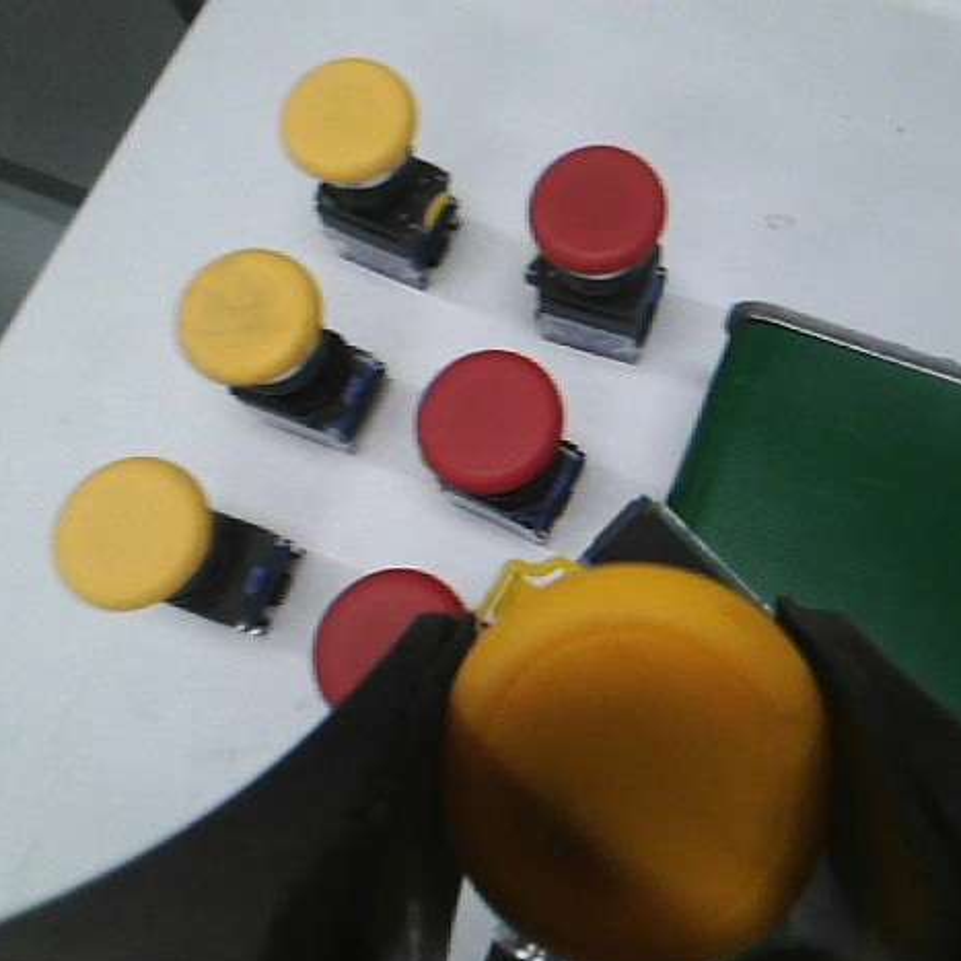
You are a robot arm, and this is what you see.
Numbering them 1 and 2 from the right in this photo, which gets number 1, the yellow button @ (x=132, y=536) or the red button @ (x=599, y=200)? the red button
A speaker who always confuses left and right asks for 'the right one' of the red button @ (x=599, y=200) and the yellow button @ (x=132, y=536) in this picture. Which do they actually want, the red button @ (x=599, y=200) or the yellow button @ (x=132, y=536)? the yellow button
